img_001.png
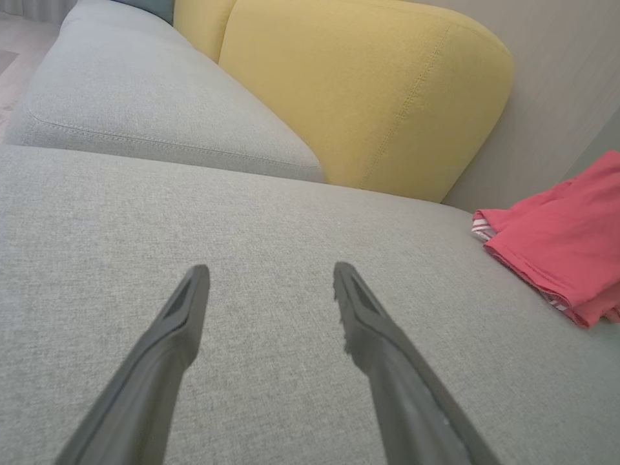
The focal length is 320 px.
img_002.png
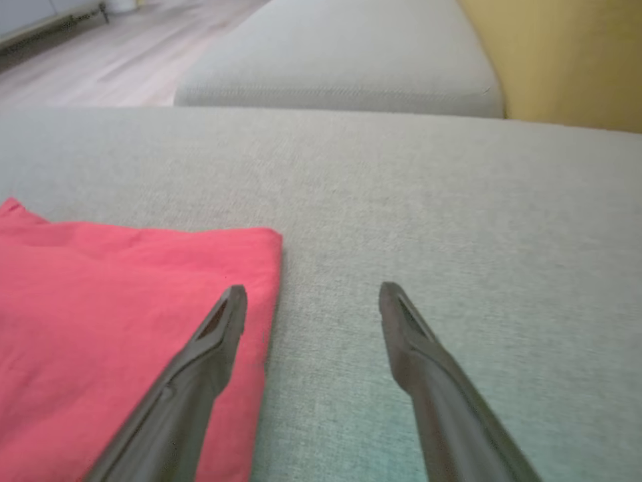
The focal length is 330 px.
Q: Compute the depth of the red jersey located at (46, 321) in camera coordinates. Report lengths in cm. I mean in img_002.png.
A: By my estimate, the red jersey located at (46, 321) is 14.1cm from the camera.
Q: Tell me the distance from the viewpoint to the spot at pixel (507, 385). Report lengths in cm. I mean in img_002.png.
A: The spot at pixel (507, 385) sits 14.6cm from the camera.
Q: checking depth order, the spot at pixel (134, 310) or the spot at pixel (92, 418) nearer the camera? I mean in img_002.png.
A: Of the spot at pixel (134, 310) and the spot at pixel (92, 418), the shallower in depth is the spot at pixel (92, 418).
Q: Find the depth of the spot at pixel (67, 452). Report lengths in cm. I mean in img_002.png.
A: The spot at pixel (67, 452) is at a depth of 11.0cm.
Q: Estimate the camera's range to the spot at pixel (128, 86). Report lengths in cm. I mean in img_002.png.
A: Relative to the camera, the spot at pixel (128, 86) sits at a depth of 153.8cm.
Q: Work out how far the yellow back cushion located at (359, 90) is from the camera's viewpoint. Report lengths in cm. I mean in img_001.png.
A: The camera depth at the yellow back cushion located at (359, 90) is 68.7cm.
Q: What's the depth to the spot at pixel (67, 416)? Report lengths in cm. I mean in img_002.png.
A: Measured from the camera, the spot at pixel (67, 416) is 11.9cm away.
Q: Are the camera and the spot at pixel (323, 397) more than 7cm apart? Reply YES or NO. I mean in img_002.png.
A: YES
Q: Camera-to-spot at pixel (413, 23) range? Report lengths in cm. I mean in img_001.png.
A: Along the camera's viewing axis, the spot at pixel (413, 23) is 61.8cm out.
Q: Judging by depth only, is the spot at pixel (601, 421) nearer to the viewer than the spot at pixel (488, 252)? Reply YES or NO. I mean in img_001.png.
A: YES
